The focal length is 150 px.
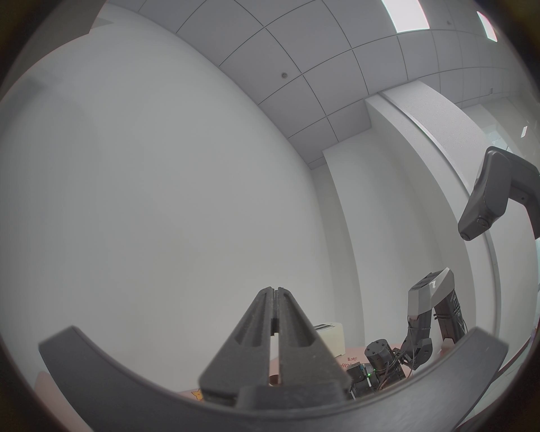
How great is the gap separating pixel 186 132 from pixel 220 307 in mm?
745

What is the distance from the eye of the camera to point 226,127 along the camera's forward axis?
838 mm

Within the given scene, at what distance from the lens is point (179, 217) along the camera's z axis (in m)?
0.45

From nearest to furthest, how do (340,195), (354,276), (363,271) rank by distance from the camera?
(363,271) < (354,276) < (340,195)

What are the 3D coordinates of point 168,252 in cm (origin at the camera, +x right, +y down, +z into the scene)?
(-31.8, 11.3, 39.3)

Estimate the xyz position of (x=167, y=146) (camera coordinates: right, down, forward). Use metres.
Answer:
(-0.403, -0.270, 0.462)

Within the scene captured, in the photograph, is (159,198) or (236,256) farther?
(236,256)

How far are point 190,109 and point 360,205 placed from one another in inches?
69.10

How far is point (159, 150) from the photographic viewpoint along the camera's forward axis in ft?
1.42

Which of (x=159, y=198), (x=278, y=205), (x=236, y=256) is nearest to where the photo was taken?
(x=159, y=198)

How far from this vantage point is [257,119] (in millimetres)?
1296

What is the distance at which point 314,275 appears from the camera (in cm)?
116.6

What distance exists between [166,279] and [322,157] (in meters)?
2.46

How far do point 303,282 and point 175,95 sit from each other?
4.520 ft

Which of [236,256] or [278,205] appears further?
[278,205]

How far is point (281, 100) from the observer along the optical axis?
1.47 meters

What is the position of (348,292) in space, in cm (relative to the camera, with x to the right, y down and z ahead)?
(85.5, 84.4, 140.9)

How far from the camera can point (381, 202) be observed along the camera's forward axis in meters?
1.38

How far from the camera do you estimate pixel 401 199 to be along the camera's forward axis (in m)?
1.25

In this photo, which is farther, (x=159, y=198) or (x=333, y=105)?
(x=333, y=105)

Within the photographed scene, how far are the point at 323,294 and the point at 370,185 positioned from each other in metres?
1.31

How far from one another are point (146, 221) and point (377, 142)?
2454 millimetres

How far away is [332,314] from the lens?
129.8 cm
